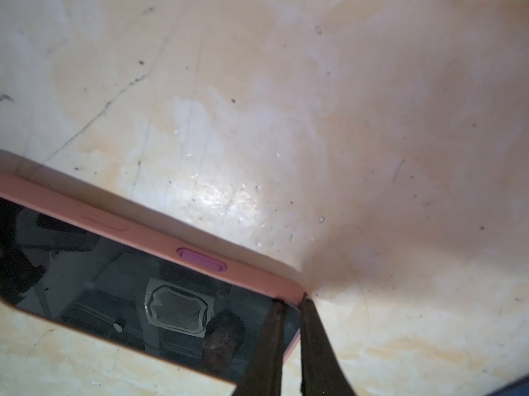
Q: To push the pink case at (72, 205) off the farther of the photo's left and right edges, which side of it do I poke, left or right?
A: Left
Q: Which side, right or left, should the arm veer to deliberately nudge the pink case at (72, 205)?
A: Left
